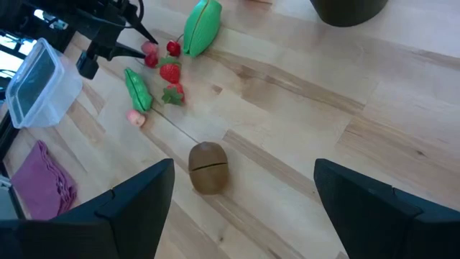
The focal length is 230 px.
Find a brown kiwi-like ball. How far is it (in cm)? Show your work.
Location: (208, 162)
Opposite edges: (205, 141), (211, 194)
Size in pixels = sqrt((211 - 205)**2 + (194 - 141)**2) = 53 px
Real size ~ 6.4 cm
Distance = focal length * real size / size in pixels = 230 * 6.4 / 53 = 27.8 cm
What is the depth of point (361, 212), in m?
0.077
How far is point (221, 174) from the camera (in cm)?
27.8
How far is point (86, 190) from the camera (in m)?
0.434
